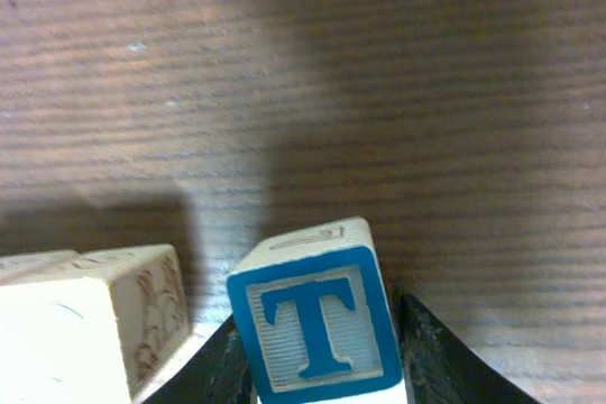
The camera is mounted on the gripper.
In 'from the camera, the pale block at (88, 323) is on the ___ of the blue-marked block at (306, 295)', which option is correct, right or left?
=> left
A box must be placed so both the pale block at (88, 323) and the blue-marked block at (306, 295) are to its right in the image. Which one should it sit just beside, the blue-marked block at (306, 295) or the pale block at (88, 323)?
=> the pale block
